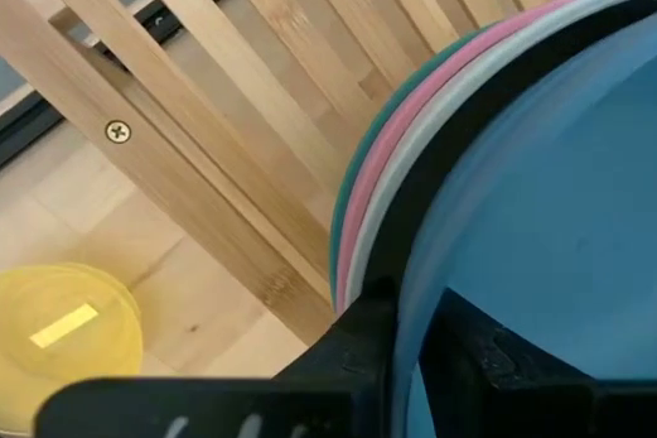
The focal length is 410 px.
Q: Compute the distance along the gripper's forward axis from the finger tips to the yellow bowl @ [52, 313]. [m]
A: about 0.163 m
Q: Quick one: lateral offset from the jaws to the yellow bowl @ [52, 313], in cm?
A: left: 25.2 cm
